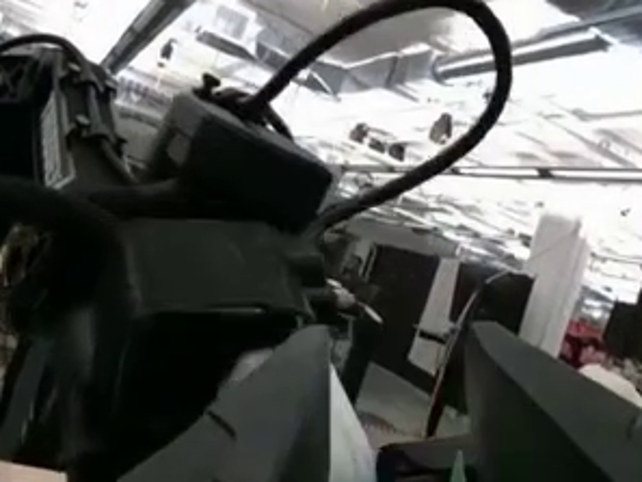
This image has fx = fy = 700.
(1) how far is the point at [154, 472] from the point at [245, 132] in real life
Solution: about 18.1 cm
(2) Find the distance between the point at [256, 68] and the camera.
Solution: about 523.6 cm
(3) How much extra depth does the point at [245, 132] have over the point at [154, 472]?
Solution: about 17.1 cm
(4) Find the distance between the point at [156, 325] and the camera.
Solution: about 18.5 cm
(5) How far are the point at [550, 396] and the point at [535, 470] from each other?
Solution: about 0.9 cm
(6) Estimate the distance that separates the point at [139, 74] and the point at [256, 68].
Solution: about 85.7 cm
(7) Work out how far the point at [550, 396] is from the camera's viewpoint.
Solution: about 8.0 cm
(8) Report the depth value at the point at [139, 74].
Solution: about 517.1 cm
